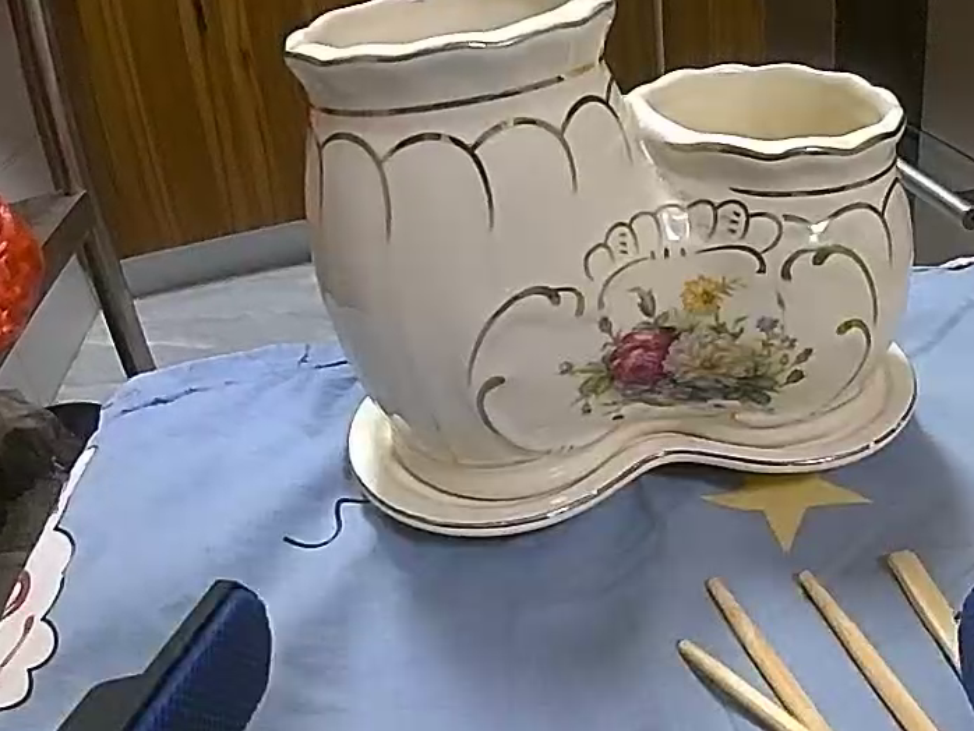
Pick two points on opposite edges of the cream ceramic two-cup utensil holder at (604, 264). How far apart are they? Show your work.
Actual size ≈ 16.1 cm
Edges: (317, 280), (908, 201)
Apparent size = √((908 - 317)² + (280 - 201)²) = 596 px
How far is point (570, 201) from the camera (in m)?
0.199
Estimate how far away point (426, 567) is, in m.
0.245
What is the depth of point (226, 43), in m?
1.358
